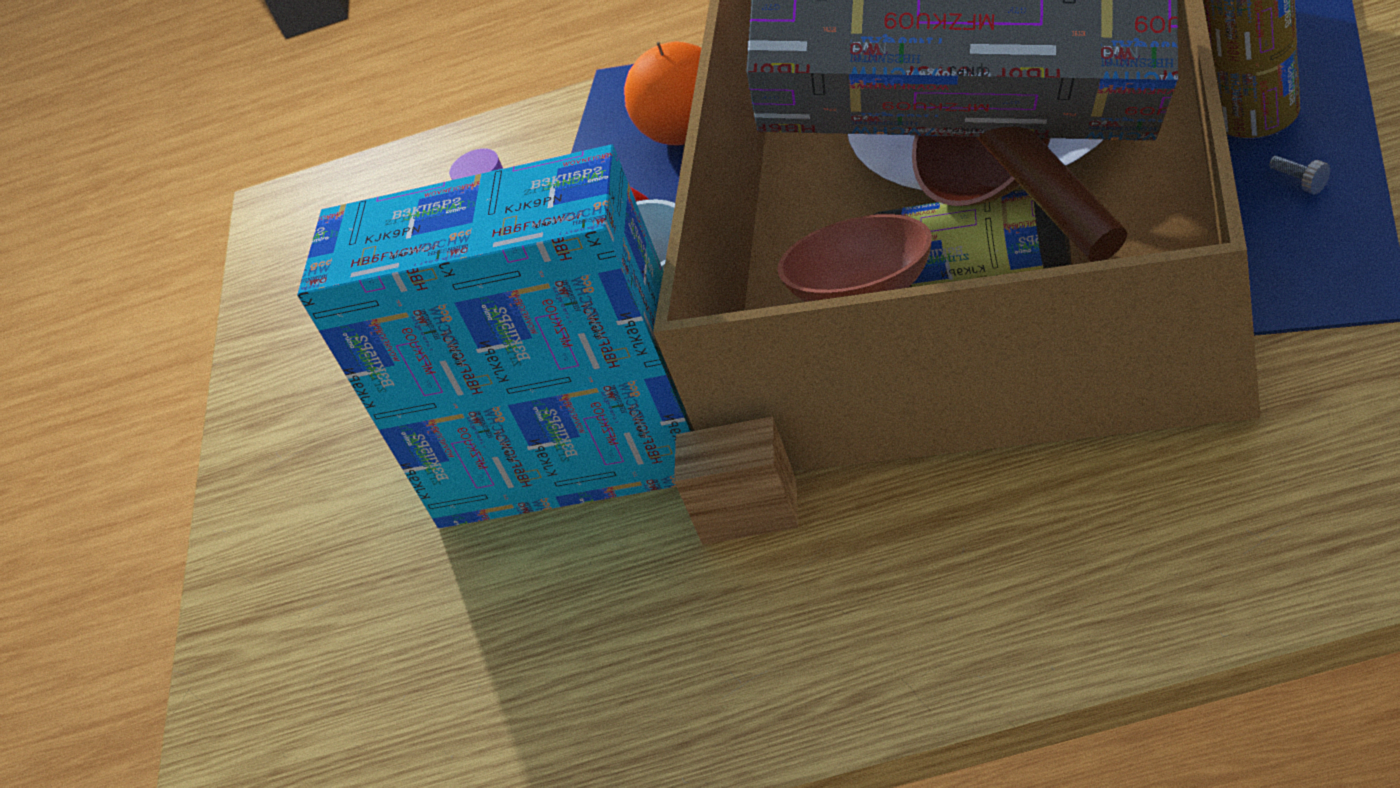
how far between the box at (x=504, y=335) and the bowl at (x=856, y=257)
(1) 5.5 cm
(2) 44.7 cm
(3) 11.1 cm
(4) 22.2 cm
Answer: (4) 22.2 cm
how far between the bolt at (x=1308, y=174) and point (x=1182, y=54)
(1) 10.7 cm
(2) 16.6 cm
Answer: (2) 16.6 cm
how far between point (x=479, y=172) and point (x=1273, y=14)
(1) 46.6 cm
(2) 140.4 cm
(3) 80.9 cm
Answer: (1) 46.6 cm
